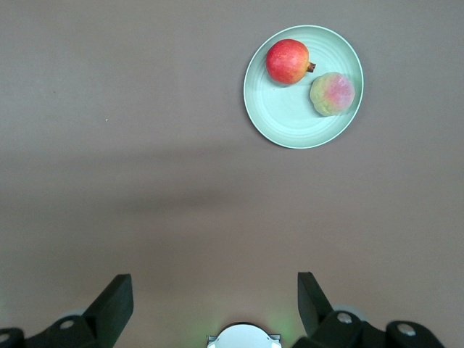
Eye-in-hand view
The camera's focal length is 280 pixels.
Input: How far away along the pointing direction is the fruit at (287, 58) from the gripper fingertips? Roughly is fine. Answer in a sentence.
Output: Looking down the gripper's axis, the fingertips are behind the fruit at (287, 58) by 33cm.
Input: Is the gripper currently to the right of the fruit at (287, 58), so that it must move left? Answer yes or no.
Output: no
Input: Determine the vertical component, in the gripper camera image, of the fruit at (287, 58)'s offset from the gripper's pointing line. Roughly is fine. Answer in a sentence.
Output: In the wrist view, the vertical jog that puts the tool tip in line with the fruit at (287, 58) is 22cm up.
